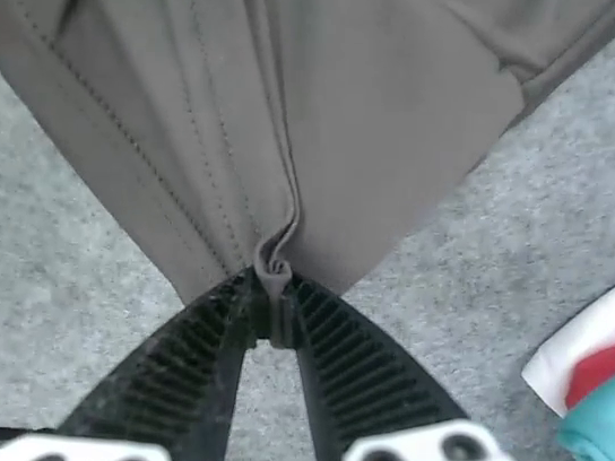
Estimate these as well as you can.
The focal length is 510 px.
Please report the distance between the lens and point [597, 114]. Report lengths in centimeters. 14.9
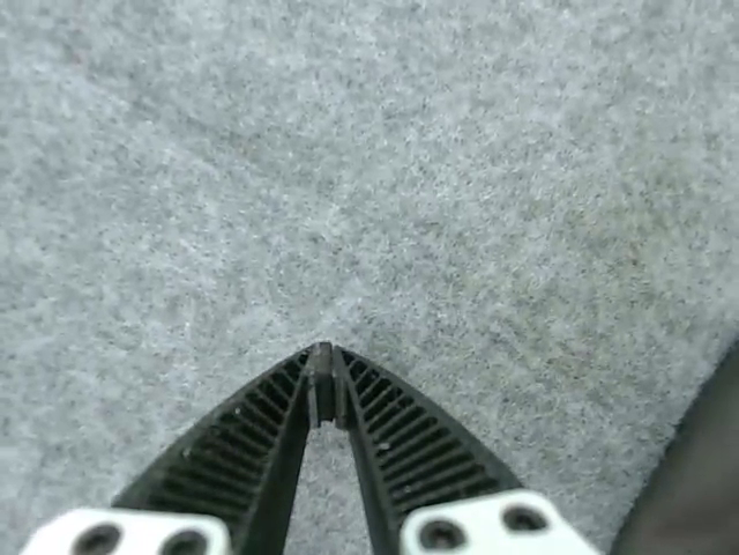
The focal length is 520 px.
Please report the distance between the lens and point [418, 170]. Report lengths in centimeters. 14.7
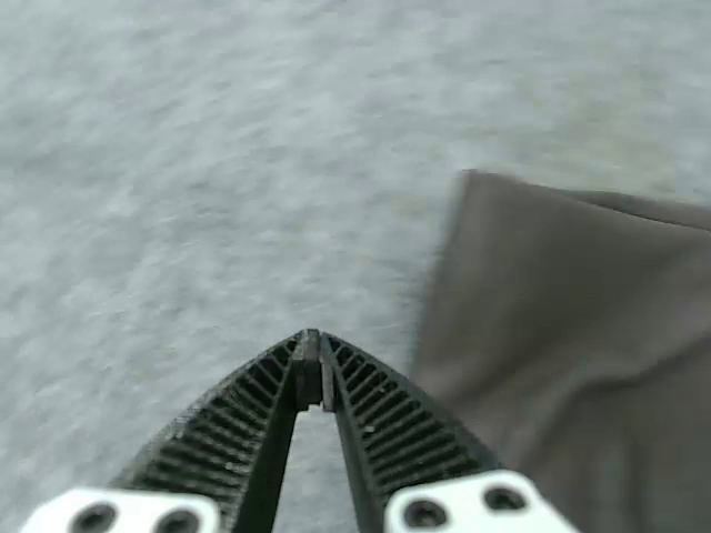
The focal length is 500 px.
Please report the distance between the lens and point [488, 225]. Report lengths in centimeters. 19.9
